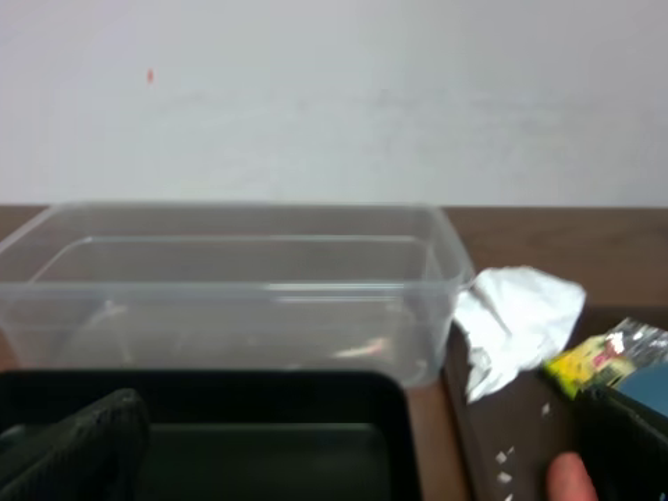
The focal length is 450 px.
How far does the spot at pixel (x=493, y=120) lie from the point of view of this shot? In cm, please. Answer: 57.4
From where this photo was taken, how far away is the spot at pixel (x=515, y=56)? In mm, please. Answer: 537
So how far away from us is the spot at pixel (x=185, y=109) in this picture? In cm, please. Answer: 56.9
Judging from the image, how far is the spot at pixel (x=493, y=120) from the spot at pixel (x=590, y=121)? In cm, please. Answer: 13.3
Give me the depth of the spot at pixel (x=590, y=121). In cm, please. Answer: 57.6
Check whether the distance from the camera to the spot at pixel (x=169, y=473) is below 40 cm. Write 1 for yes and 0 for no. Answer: 1
